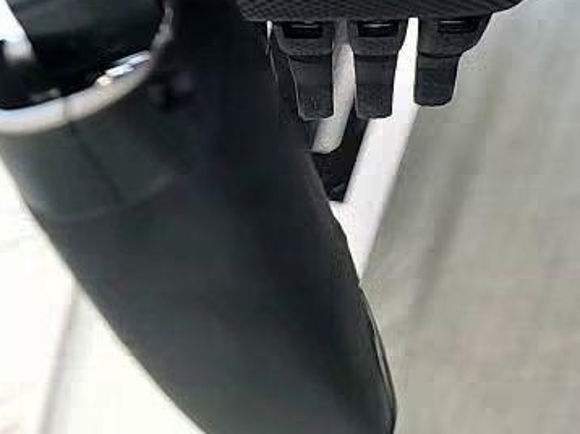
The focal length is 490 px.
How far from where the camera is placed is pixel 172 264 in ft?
0.18

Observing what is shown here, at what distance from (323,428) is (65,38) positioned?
0.06m

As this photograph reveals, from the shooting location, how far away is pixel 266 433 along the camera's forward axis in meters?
0.07

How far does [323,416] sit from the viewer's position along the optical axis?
0.07 metres

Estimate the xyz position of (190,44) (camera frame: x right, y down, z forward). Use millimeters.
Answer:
(-10, -17, 48)

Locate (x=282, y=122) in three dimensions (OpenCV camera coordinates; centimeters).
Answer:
(-0.1, -1.1, 5.8)

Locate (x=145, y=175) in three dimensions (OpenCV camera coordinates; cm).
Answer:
(-1.4, -0.4, 4.9)

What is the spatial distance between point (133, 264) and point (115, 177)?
11mm

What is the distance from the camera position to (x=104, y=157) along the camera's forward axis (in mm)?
47

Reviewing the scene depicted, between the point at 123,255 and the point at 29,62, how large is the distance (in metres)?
0.02

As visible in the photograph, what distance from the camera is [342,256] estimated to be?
70 millimetres

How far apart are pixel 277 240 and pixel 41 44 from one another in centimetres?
3.2

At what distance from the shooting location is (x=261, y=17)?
0.08m

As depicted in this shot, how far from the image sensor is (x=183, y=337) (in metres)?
0.06

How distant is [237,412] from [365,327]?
2.1 centimetres

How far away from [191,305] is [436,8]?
5.9 centimetres

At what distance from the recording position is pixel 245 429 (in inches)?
2.79

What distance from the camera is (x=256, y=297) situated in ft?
0.19
